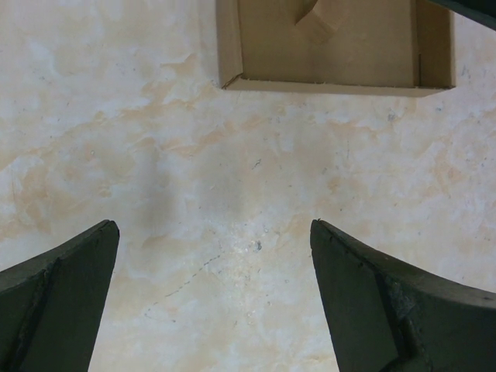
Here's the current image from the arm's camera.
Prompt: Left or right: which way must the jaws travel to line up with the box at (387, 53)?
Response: right

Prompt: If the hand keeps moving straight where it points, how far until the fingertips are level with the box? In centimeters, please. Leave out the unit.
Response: 20

